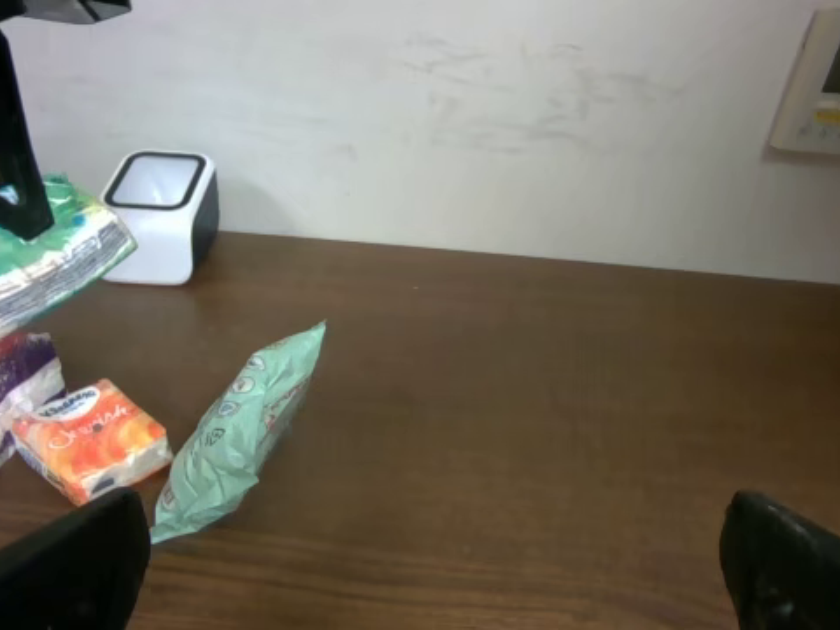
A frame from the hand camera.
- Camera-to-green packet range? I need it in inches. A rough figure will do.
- 10 inches.
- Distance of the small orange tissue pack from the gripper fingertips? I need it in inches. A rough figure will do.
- 11 inches.
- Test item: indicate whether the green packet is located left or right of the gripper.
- Left.
